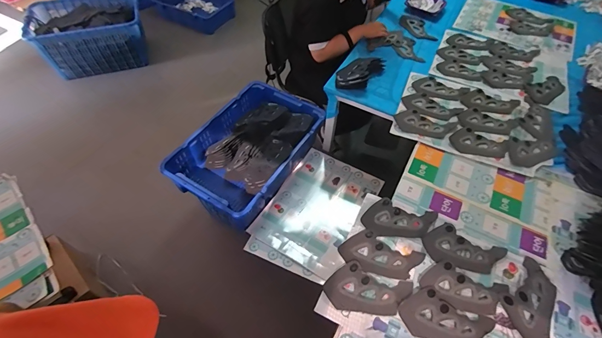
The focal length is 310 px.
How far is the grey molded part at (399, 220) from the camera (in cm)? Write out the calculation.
Edge pixels: (364, 212), (428, 230)
Physical span ~ 19.1 cm
Span in pixels = sqrt((428 - 364)**2 + (230 - 212)**2) = 66 px
Depth = focal length * physical span / span in pixels = 310 * 19.1 / 66 = 89.7 cm
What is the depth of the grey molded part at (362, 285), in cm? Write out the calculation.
Edge pixels: (326, 281), (397, 308)
Physical span ~ 19.1 cm
Span in pixels = sqrt((397 - 326)**2 + (308 - 281)**2) = 76 px
Depth = focal length * physical span / span in pixels = 310 * 19.1 / 76 = 77.9 cm
